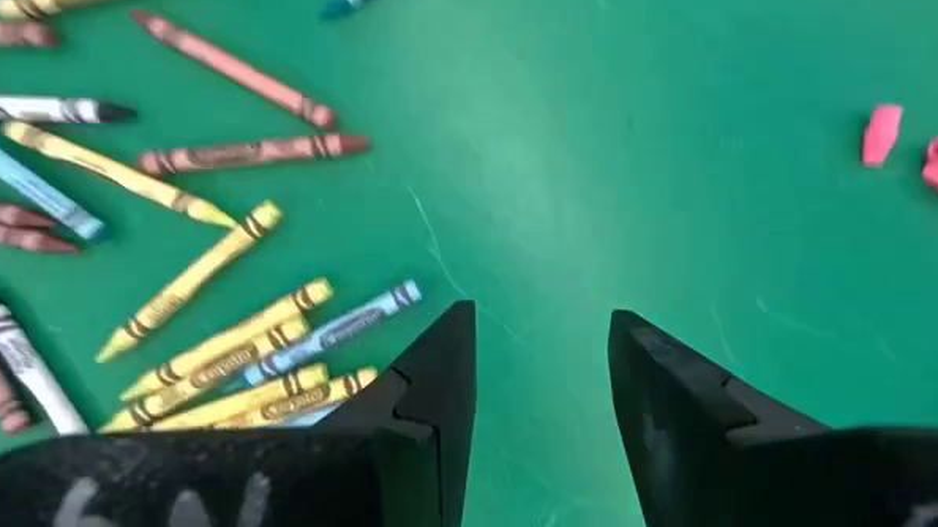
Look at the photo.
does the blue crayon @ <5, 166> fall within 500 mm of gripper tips Yes.
